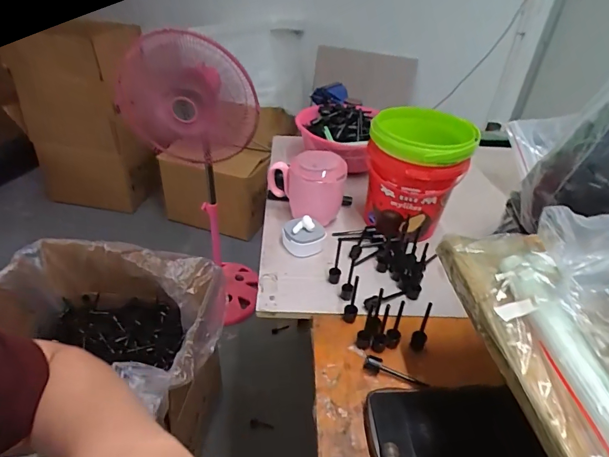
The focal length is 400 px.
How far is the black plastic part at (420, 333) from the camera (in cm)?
40.3
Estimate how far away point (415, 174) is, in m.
0.49
